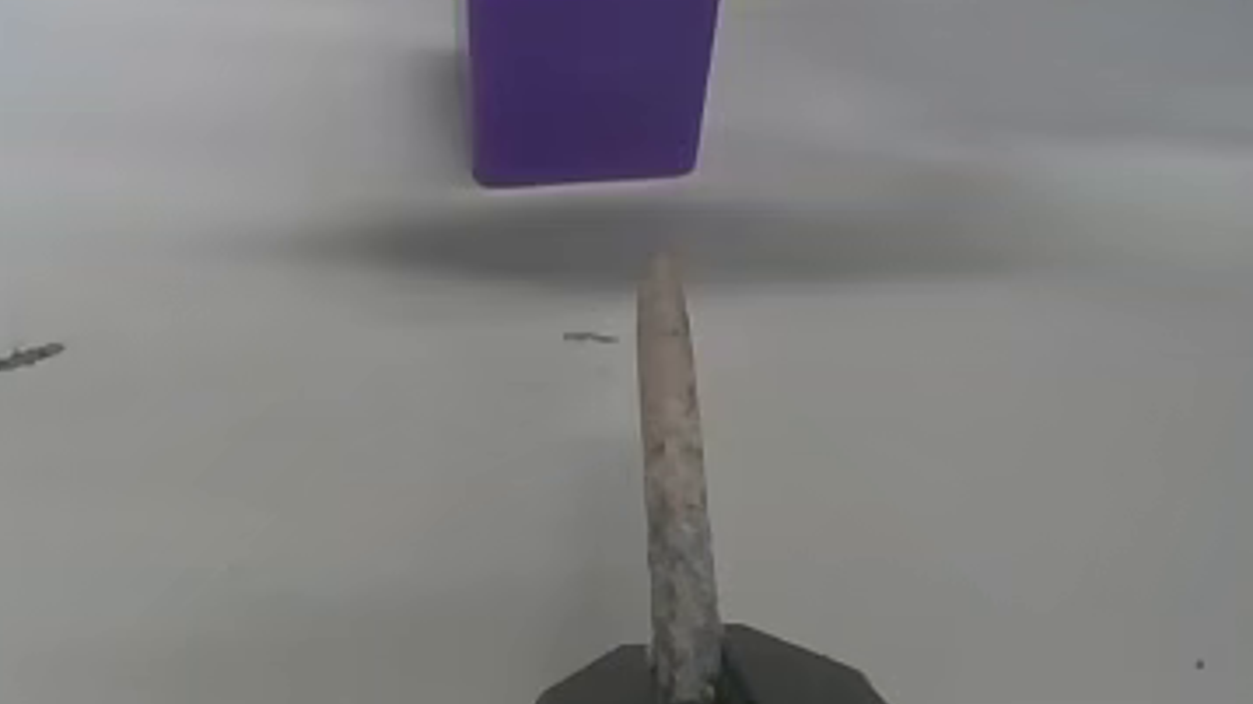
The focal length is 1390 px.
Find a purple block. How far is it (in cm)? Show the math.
Position in the image: (586, 8)
Endpoints: (468, 21), (719, 7)
Apparent size = √((719 − 468)² + (21 − 7)²) = 251 px
Physical size ≈ 2.9 cm
Distance from the camera = focal length × physical size ÷ apparent size = 1390 × 2.9 ÷ 251 = 16.1 cm
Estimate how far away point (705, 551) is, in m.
0.103
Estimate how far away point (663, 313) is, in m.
0.129
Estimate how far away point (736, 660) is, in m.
0.091
